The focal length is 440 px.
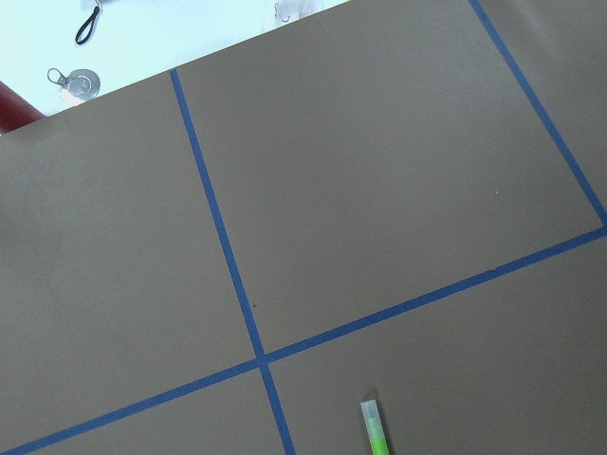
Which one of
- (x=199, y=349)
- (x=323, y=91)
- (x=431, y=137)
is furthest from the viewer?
(x=323, y=91)

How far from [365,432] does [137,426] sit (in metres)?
0.246

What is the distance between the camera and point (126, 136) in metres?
0.580

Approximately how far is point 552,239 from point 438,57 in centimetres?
26.2

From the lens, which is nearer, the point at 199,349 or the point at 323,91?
the point at 199,349

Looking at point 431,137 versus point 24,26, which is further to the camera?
point 24,26

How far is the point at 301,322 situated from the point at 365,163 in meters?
0.203

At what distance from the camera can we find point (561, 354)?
1.467 ft

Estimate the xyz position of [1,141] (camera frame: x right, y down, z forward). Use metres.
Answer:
(-0.415, -0.121, 0.602)

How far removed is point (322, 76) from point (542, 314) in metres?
0.381

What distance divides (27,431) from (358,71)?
579 millimetres

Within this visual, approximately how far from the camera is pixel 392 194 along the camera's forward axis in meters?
0.515

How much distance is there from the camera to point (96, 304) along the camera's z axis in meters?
0.521

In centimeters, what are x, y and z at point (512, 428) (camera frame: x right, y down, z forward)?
(20.7, 19.8, 43.4)

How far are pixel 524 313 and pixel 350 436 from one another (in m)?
0.223

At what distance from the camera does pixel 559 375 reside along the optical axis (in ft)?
1.451

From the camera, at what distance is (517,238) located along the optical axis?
484 mm

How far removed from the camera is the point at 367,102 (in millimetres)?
552

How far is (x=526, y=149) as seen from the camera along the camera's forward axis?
51.1 cm

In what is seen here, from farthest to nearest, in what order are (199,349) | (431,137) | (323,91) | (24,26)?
(24,26) → (323,91) → (431,137) → (199,349)

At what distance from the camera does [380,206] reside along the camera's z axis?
0.513 m

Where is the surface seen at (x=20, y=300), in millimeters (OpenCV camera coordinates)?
(-345, 87, 534)

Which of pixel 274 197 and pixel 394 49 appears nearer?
pixel 274 197
